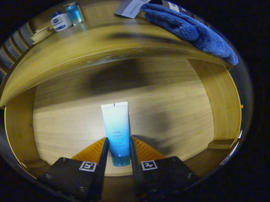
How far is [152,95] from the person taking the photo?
0.633ft

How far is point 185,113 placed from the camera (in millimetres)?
187

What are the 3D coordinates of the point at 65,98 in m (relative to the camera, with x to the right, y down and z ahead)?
(-0.159, -0.008, 0.171)

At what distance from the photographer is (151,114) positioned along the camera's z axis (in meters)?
0.180

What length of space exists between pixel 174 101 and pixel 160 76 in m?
0.078

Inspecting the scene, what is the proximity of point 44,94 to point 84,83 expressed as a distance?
0.140 meters

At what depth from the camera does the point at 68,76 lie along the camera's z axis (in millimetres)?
194

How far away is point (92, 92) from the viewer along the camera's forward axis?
18.3cm

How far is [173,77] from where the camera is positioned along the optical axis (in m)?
0.216

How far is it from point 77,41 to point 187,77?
266 mm

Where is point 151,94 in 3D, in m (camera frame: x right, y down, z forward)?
(0.035, -0.017, 0.194)

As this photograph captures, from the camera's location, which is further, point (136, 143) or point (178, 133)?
point (178, 133)

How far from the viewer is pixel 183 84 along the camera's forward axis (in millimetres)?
212

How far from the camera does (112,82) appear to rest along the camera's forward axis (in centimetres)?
19.6

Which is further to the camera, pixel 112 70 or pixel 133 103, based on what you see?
pixel 112 70

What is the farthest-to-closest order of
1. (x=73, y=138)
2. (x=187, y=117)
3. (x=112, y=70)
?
(x=112, y=70)
(x=187, y=117)
(x=73, y=138)

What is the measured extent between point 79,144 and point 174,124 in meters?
0.204
